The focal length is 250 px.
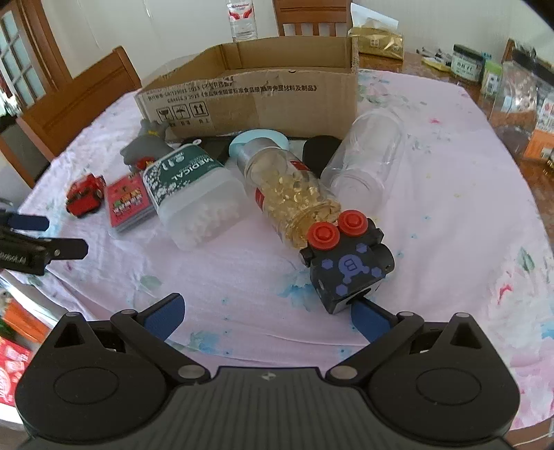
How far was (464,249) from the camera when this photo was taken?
0.514 feet

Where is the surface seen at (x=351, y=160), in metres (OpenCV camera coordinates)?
(0.056, -0.053, 0.163)

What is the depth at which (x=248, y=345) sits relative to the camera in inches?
5.77

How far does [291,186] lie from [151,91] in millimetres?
209

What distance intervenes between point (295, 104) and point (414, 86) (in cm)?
27.4

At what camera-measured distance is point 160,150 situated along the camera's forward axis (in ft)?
0.782

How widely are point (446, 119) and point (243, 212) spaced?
303 millimetres

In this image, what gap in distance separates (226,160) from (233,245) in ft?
0.355

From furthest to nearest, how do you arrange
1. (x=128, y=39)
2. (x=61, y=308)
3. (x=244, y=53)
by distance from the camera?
(x=128, y=39), (x=244, y=53), (x=61, y=308)

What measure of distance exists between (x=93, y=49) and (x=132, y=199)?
190.6cm

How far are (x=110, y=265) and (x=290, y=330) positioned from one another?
166 millimetres

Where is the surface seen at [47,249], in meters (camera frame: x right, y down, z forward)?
(-0.168, 0.009, 0.142)

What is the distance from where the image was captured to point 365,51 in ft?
1.468

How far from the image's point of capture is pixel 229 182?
0.175 metres

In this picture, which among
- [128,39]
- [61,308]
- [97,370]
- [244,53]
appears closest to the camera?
[97,370]

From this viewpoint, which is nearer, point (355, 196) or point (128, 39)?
point (355, 196)

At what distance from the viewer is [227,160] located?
0.258 metres

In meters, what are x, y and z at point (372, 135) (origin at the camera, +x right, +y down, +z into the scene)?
(0.080, -0.079, 0.176)

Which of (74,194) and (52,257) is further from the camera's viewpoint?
(74,194)

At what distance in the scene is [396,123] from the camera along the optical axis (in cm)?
18.4

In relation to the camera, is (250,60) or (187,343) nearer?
(187,343)

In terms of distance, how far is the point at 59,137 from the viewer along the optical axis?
44.0 centimetres

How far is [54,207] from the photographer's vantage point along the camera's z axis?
0.899 feet
